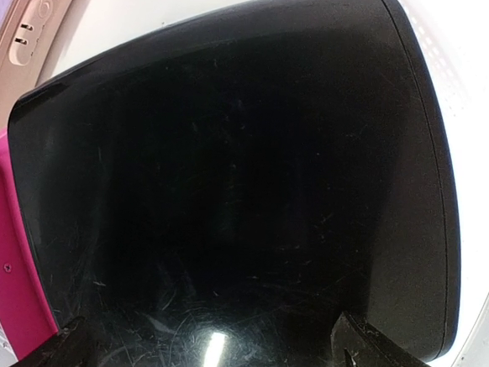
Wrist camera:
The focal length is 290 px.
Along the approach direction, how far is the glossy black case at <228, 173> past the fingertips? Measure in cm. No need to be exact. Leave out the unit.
3
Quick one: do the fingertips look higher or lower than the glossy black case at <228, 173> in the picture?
lower
